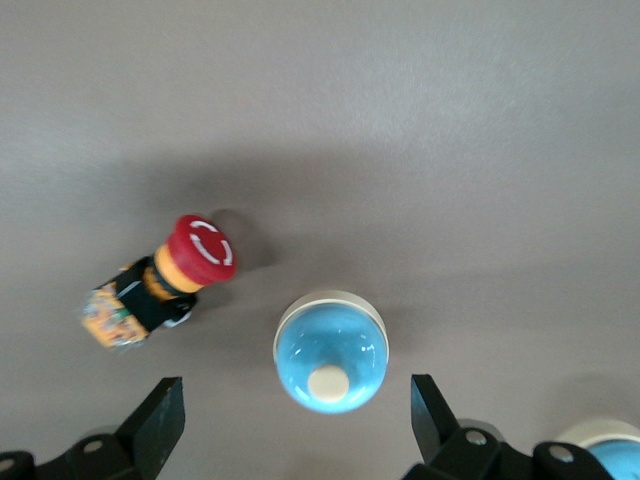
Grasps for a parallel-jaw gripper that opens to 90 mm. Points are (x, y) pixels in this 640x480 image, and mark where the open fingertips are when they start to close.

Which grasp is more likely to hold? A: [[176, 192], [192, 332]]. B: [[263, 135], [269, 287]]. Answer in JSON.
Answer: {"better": "A", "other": "misses"}

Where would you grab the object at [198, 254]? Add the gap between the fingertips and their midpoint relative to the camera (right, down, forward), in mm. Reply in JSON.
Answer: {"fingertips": [[129, 237], [208, 324]], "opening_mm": 63, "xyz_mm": [-83, 22, 210]}

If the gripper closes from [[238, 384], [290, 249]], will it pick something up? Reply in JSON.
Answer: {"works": false, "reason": "slips"}

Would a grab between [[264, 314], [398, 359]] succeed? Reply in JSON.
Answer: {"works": true}

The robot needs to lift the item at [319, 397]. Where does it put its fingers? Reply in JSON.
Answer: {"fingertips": [[254, 338], [403, 346]]}

